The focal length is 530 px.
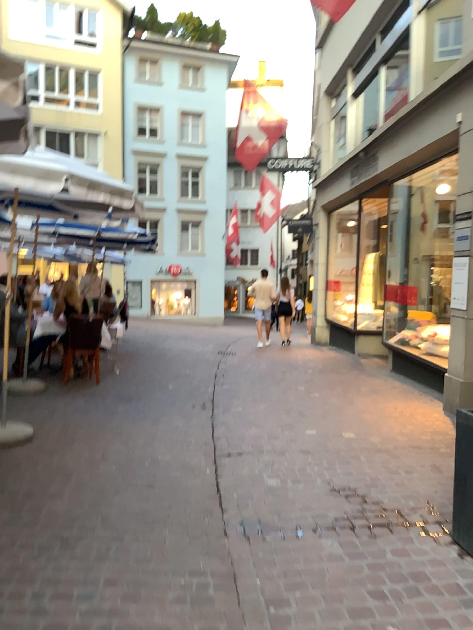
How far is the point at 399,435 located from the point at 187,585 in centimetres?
275

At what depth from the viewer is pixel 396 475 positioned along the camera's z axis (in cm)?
368

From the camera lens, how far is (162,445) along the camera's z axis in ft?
14.1

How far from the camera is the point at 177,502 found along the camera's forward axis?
325cm

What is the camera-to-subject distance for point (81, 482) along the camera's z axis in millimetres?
3447

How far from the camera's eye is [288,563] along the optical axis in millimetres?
2574

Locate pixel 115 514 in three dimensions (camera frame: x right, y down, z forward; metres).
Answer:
(-0.69, 1.18, 3.02)

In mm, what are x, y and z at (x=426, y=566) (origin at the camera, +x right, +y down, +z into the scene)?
(924, 1251, 2551)

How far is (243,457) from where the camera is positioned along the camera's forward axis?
13.4ft

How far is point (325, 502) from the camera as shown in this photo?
3.27 meters

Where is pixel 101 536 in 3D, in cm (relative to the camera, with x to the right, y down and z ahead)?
(-70, 120, 276)

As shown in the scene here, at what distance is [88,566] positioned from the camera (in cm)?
247

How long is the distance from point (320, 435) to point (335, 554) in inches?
77.5

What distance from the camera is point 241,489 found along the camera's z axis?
11.4ft
